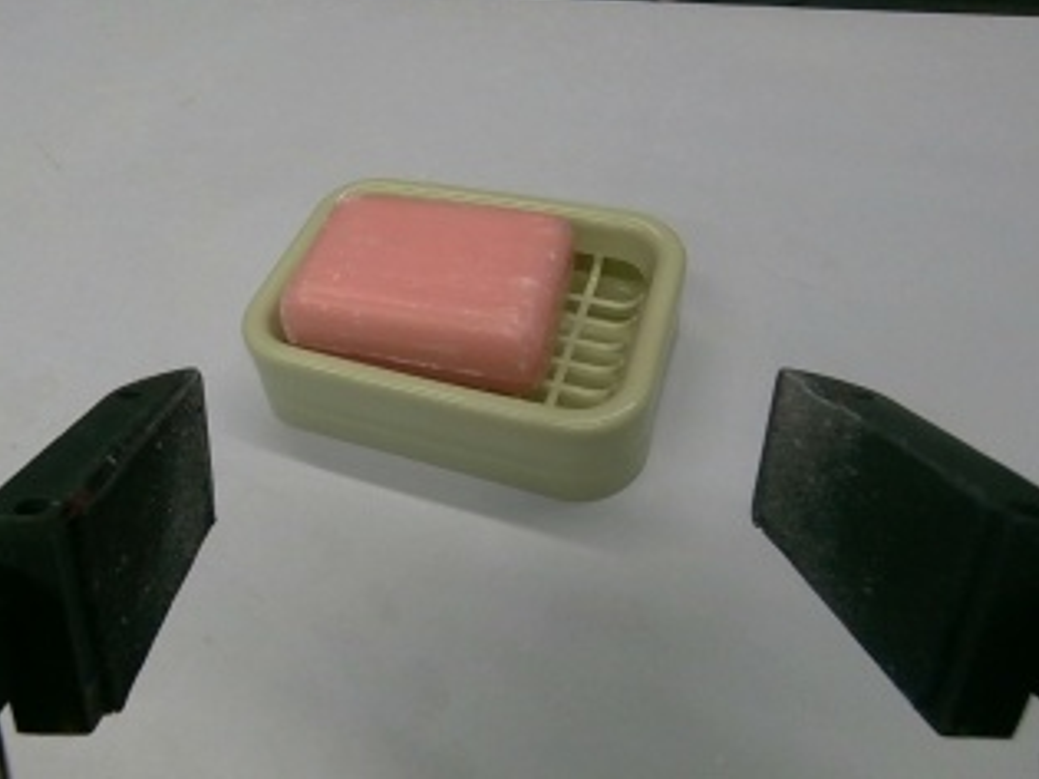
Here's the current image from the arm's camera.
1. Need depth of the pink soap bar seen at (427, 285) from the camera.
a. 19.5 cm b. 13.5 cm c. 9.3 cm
a
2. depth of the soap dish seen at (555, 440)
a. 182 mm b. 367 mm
a
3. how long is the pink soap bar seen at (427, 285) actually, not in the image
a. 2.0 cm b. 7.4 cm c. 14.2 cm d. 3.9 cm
b
